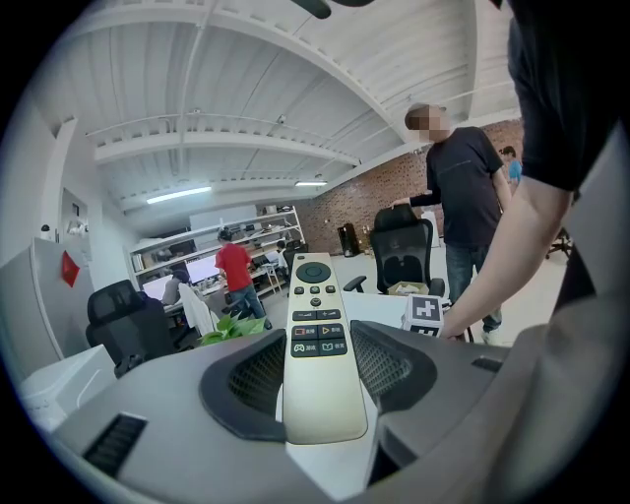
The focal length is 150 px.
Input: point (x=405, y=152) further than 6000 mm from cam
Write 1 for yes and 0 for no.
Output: 0
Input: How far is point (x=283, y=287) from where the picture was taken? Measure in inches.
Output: It's about 140.8 in away.
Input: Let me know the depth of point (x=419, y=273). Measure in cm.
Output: About 95.4 cm.
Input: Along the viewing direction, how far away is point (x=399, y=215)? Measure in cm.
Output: Maybe 101.5 cm.
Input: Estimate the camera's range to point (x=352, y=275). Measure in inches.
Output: That's 129.2 in.
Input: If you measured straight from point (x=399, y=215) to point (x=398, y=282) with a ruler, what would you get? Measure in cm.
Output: Somewhere around 54.2 cm.
